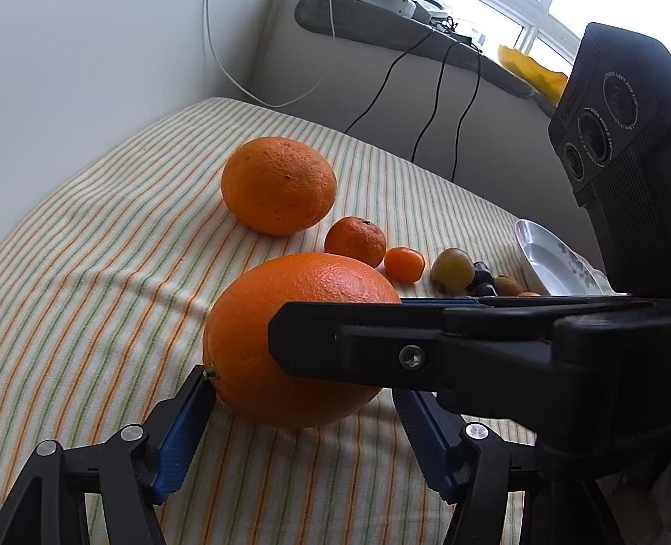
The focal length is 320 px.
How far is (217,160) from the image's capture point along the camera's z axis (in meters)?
0.252

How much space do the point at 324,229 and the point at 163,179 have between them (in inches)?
5.18

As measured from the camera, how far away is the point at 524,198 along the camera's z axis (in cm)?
56.0

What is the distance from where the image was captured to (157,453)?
0.060 meters

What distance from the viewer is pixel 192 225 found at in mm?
187

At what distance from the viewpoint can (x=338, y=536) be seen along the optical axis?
0.097m

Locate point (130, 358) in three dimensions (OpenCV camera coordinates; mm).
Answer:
(-91, 38, 116)

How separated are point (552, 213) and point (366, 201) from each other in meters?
0.528

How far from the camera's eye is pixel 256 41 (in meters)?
0.421

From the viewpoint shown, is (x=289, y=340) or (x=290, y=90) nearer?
(x=289, y=340)

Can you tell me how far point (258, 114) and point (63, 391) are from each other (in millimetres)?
355

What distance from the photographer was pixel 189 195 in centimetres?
20.9

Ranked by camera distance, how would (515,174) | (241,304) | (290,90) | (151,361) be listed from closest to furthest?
(241,304) → (151,361) → (290,90) → (515,174)

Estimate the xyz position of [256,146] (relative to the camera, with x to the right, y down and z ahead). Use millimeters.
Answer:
(-48, -79, 183)

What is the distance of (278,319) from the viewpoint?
81mm

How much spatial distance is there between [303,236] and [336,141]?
0.192m

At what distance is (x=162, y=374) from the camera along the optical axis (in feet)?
0.388

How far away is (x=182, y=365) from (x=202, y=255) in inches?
2.84

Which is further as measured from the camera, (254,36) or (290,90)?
(290,90)

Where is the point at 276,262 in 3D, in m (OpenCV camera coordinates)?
(-0.021, -0.004, 0.112)

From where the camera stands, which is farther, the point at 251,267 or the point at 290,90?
the point at 290,90

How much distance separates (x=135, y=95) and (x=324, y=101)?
1.125 feet

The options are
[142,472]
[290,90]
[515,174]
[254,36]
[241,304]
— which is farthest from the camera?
[515,174]
